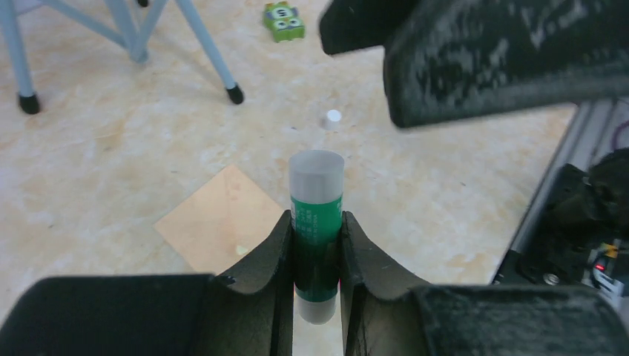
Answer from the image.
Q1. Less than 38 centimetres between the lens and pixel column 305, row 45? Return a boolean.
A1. false

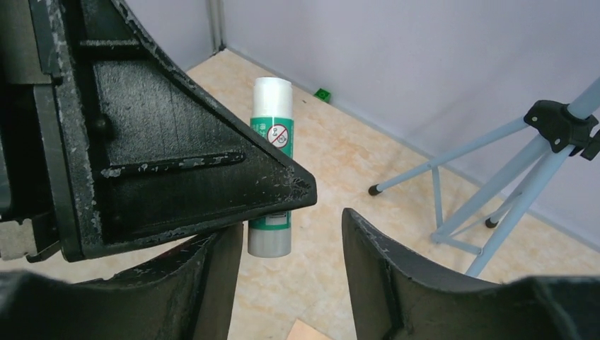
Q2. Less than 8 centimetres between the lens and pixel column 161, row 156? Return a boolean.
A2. false

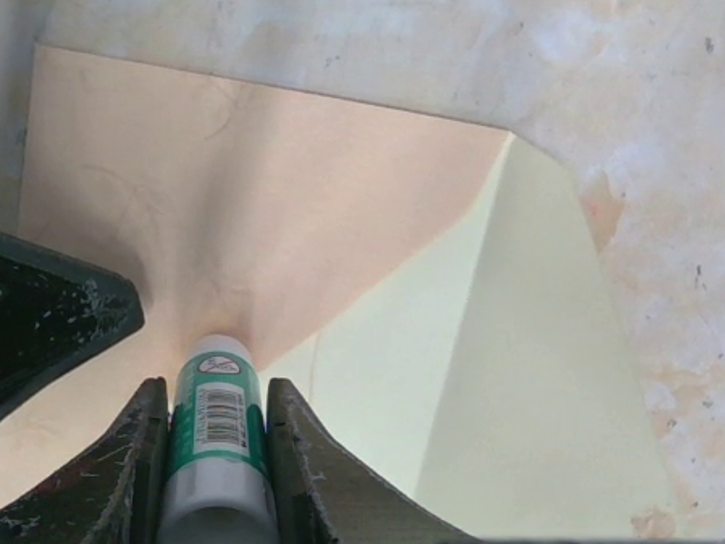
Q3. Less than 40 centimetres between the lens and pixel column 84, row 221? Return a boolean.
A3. true

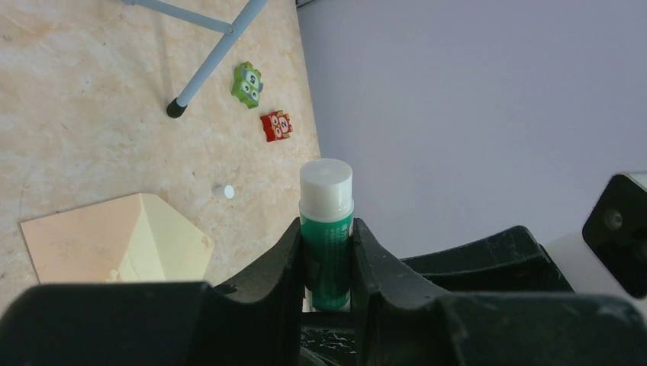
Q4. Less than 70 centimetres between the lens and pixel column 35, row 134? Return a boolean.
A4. true

